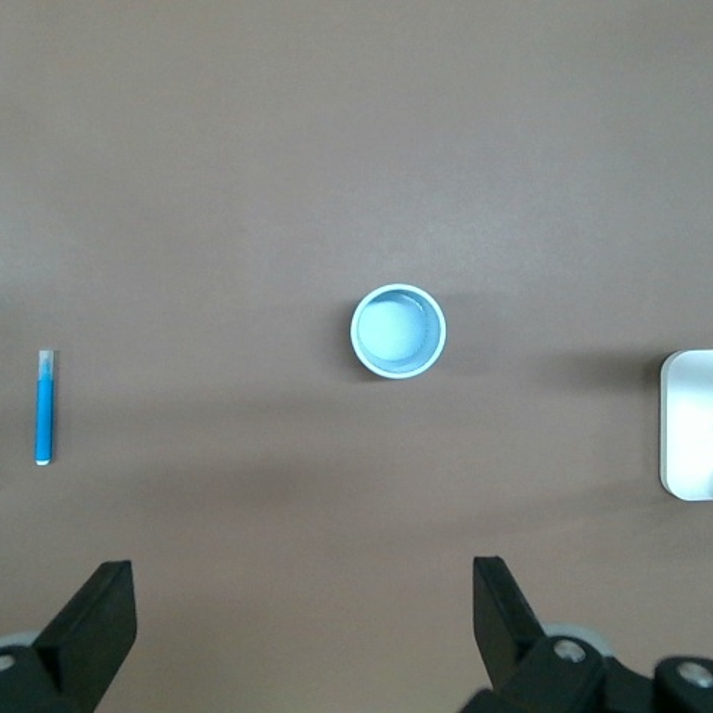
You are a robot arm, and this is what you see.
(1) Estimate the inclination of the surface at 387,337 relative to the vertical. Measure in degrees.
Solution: 89
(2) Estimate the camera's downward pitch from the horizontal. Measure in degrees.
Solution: 85
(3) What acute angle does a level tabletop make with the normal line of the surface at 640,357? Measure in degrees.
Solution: 90
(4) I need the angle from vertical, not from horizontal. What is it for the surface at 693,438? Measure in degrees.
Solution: 90
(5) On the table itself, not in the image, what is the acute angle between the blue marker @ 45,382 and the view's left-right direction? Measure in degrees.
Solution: 87
